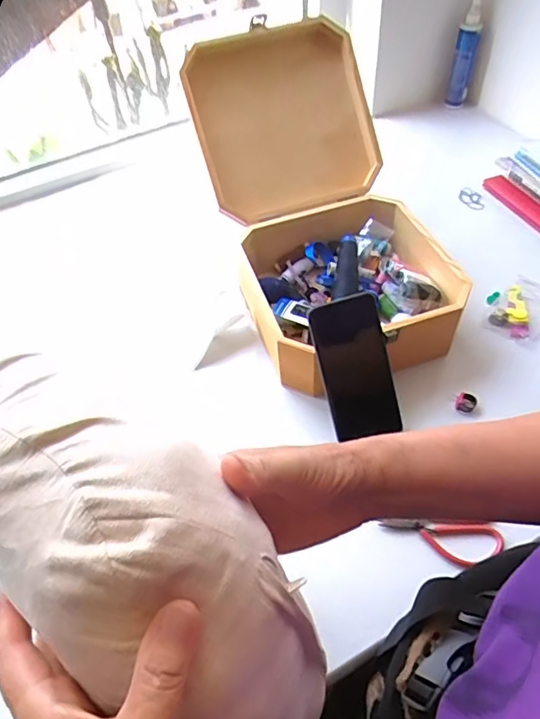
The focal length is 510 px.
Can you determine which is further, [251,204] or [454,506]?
[251,204]

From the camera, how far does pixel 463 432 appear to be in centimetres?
32.8

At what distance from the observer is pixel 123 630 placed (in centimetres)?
20.5

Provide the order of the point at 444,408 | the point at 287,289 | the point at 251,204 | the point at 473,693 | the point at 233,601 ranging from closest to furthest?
the point at 233,601 → the point at 473,693 → the point at 444,408 → the point at 287,289 → the point at 251,204

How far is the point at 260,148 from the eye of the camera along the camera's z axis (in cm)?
73.2

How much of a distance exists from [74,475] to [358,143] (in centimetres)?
65.5

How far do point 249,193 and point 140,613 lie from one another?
0.658 meters

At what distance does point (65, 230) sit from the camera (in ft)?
2.698

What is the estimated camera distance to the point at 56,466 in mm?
223

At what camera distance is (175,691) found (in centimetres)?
18.8

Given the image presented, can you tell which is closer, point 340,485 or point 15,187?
point 340,485

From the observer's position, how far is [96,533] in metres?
0.201

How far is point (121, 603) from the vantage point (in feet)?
0.649

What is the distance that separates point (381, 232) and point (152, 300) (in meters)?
0.365

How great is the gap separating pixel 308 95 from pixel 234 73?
105 mm

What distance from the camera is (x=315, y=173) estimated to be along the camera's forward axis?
0.735 meters

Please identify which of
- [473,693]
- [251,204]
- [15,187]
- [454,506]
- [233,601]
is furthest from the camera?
[15,187]

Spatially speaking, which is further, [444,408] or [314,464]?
[444,408]

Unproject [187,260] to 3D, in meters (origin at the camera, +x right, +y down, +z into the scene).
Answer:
(-0.126, -0.151, 0.784)

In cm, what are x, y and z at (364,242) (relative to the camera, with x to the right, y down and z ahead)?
(13.2, -16.4, 72.0)

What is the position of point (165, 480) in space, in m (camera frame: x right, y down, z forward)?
(-0.045, 0.052, 0.217)

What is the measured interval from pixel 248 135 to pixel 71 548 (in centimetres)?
65.1

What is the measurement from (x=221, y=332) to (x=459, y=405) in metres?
0.314
